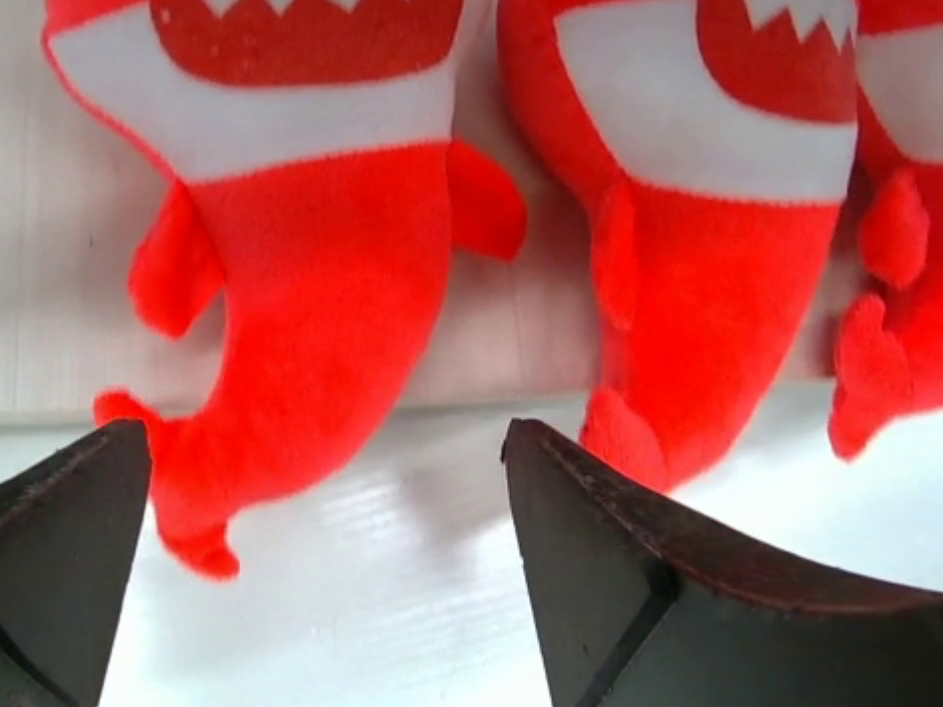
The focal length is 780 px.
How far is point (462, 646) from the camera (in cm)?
30.8
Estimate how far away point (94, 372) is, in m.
0.247
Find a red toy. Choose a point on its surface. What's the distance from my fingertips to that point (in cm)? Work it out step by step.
Where the fingertips would meet: at (326, 432), depth ≈ 14.9 cm
Red toy: at (678, 10), depth ≈ 20.9 cm
Forward = object depth - fingertip depth = 20.9 - 14.9 = 6.0 cm
Right of the fingertips ≈ 9.2 cm
Down from the fingertips ≈ -10.7 cm
Distance = sqrt(forward^2 + right^2 + down^2) = sqrt(6.0^2 + 9.2^2 + (-10.7)^2) = 15.3 cm
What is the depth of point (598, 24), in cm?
21.7
